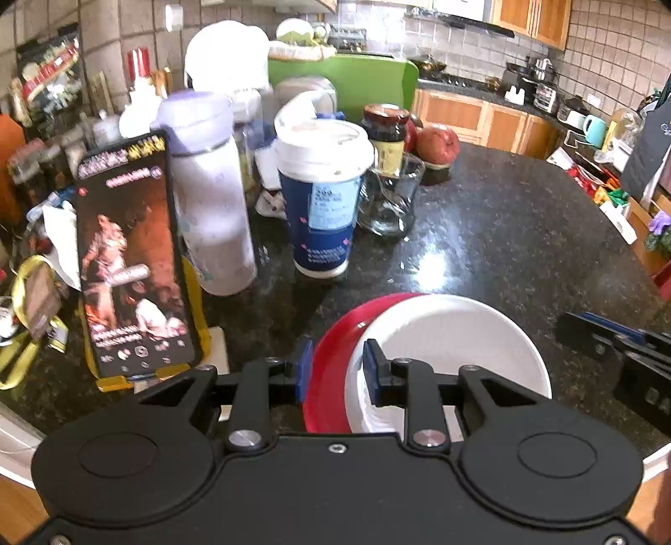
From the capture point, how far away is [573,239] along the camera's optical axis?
0.421 meters

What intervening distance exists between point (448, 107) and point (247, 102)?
2450 millimetres

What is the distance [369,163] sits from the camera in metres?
0.255

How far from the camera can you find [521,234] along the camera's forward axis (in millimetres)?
415

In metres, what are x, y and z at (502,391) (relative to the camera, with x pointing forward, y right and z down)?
(0.077, 0.048, 0.034)

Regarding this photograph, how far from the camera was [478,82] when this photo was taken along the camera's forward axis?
7.894 feet

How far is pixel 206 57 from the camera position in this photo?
1.010 feet

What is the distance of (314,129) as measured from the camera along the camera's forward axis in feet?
0.833

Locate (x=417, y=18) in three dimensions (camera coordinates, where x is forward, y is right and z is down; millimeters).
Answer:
(2089, 737, -2343)

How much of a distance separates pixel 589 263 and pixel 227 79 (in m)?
0.594

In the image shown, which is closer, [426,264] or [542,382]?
[542,382]

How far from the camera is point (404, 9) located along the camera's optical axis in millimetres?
2019

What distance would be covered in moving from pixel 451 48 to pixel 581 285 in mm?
2985

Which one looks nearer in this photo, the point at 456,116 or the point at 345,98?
the point at 345,98

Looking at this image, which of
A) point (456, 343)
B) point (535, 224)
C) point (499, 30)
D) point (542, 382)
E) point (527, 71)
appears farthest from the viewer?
point (527, 71)

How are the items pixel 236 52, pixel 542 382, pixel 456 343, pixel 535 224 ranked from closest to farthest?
1. pixel 542 382
2. pixel 456 343
3. pixel 236 52
4. pixel 535 224

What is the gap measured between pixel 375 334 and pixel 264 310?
0.512 feet

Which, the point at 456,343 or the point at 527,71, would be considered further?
the point at 527,71

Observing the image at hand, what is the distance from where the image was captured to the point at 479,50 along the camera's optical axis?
7.252 ft

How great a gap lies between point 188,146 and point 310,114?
0.827ft

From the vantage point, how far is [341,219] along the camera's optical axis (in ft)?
0.910

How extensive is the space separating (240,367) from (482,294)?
0.863 feet

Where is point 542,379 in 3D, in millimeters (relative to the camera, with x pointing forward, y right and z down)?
(150, 124, 63)
